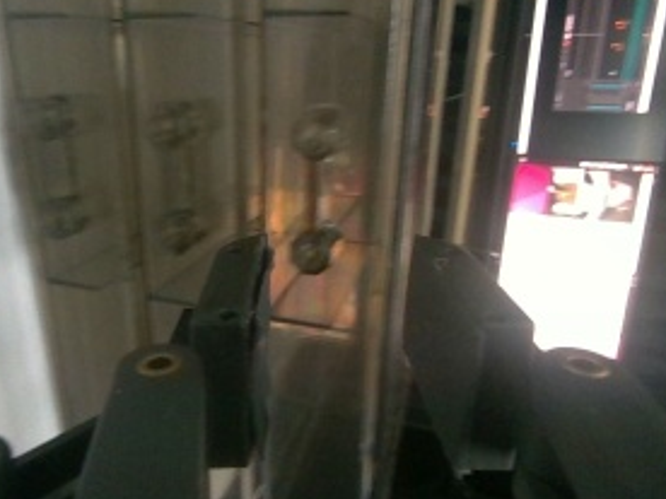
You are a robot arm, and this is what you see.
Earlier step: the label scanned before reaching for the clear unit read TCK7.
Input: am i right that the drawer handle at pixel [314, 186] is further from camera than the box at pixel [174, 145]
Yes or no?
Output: No.
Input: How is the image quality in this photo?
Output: Blurry and grainy, with an overexposed bright area
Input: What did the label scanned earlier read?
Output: The label scanned earlier read TCK7.
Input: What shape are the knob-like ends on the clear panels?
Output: Round, like small balls
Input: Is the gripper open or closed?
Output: The gripper is open, with a gap between its two jaws.
